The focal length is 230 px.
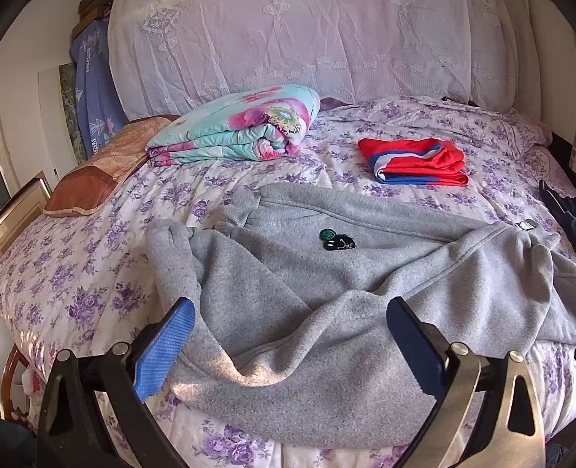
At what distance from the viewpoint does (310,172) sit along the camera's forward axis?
43.3 centimetres

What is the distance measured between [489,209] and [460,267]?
0.21m

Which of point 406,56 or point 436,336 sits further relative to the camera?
point 406,56

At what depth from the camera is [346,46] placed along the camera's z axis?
23.41 inches

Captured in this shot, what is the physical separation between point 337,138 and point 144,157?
0.57 meters

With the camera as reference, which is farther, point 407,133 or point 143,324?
point 407,133

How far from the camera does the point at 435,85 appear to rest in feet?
1.85

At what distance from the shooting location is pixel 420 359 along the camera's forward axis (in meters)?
0.07

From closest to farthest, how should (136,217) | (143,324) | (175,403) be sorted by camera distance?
1. (175,403)
2. (143,324)
3. (136,217)

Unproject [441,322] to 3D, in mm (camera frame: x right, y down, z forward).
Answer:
(140, 81, 168)

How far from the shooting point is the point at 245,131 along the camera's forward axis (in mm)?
487

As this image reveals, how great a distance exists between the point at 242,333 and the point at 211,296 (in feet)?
0.14

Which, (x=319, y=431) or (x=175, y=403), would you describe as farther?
(x=175, y=403)

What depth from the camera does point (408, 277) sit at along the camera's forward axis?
0.21 m

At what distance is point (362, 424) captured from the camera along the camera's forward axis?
0.11 meters

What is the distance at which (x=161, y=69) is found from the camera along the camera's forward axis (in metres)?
0.67

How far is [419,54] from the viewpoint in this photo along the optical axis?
51.5 centimetres

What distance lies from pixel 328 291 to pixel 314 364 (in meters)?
0.08

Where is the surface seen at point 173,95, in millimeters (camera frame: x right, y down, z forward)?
(-483, -581, 770)

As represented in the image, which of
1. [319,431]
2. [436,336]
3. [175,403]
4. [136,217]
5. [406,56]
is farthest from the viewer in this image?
[406,56]

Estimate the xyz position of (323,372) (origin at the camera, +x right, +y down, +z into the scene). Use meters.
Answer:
(0.026, 0.101, 0.147)

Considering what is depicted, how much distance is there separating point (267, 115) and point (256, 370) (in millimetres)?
468

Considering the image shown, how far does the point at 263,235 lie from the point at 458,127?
2.354ft
